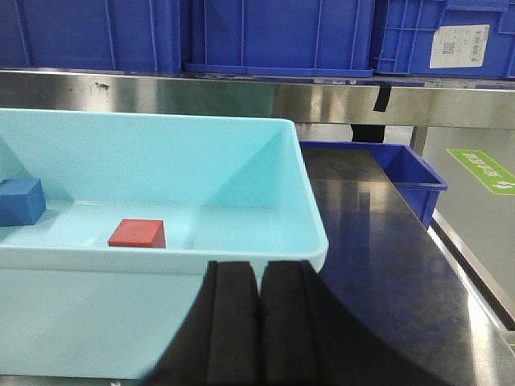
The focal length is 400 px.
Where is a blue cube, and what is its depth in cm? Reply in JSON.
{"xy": [21, 201], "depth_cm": 37.7}
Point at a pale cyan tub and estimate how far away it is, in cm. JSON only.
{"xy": [80, 322], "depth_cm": 21.6}
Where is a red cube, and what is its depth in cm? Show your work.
Pixel: (137, 233)
Endpoints: (114, 232), (164, 234)
Apparent size = sqrt((164 - 114)^2 + (234 - 232)^2) = 50 px
Physical size ≈ 4.1 cm
Distance = focal length * physical size / apparent size = 400 * 4.1 / 50 = 32.8 cm
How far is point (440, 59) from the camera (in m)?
0.770
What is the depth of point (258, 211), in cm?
43.6
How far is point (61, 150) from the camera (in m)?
0.414
